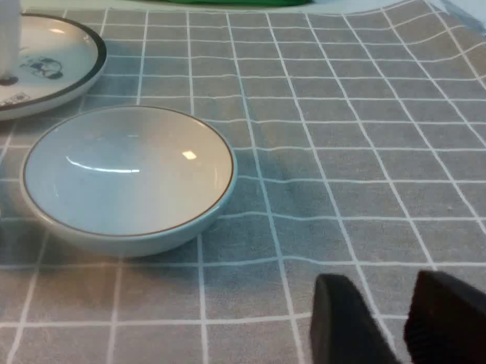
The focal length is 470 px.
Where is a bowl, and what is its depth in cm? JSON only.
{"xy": [128, 177], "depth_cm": 32.4}
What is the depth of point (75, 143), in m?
0.320
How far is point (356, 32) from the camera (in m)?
0.516
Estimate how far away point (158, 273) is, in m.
0.267
